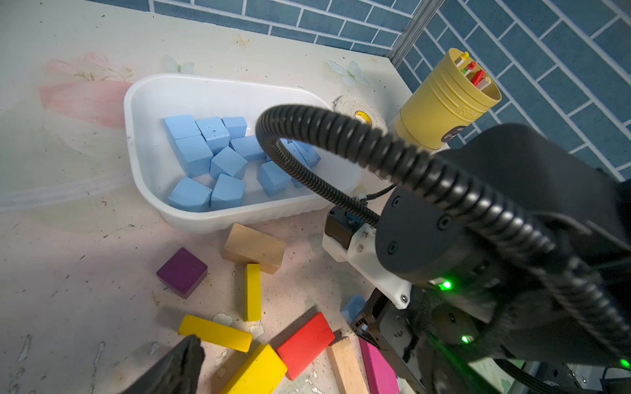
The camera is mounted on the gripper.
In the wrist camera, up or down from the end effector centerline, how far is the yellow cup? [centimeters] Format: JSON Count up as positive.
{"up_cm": 7.2}
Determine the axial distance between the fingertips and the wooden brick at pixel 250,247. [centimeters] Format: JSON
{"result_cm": 12.3}
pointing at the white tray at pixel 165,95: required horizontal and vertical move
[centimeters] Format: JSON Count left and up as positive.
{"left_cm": 15.3, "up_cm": 8.5}
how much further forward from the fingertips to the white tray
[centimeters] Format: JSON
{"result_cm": 20.2}
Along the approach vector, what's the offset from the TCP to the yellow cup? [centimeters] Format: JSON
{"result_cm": 33.4}
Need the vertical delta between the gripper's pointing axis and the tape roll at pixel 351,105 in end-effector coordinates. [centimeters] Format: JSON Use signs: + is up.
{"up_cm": 6.3}
